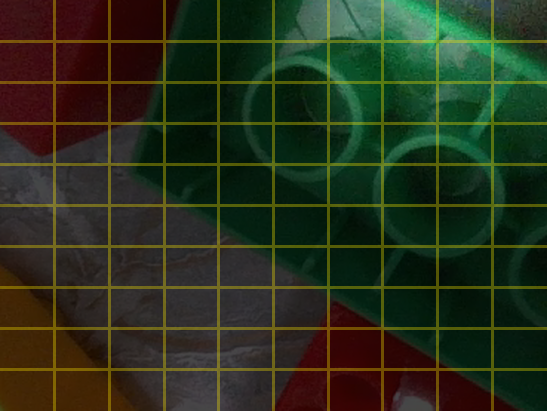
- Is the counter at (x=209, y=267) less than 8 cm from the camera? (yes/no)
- No.
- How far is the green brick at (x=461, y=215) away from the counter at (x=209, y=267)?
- 4.9 cm.
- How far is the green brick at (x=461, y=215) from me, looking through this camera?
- 6.3 cm.
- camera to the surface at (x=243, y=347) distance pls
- 10.2 cm.
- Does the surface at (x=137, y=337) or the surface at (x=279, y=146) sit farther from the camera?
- The surface at (x=137, y=337).
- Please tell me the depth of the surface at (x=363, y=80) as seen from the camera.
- 6.0 cm.
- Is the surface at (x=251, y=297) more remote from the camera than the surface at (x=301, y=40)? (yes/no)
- Yes.
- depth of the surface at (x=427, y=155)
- 6.9 cm.
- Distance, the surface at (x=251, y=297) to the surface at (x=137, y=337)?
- 2.8 cm.
